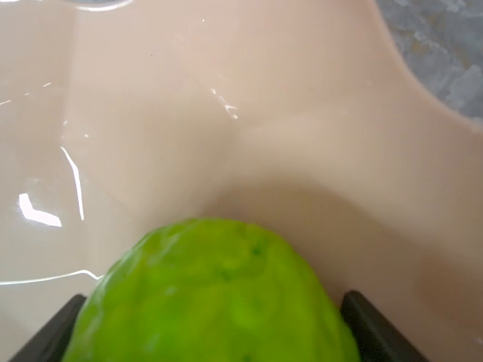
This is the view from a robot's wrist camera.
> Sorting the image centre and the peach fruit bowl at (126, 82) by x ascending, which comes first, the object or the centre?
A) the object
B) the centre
A)
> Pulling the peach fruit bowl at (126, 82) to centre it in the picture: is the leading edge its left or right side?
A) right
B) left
A)
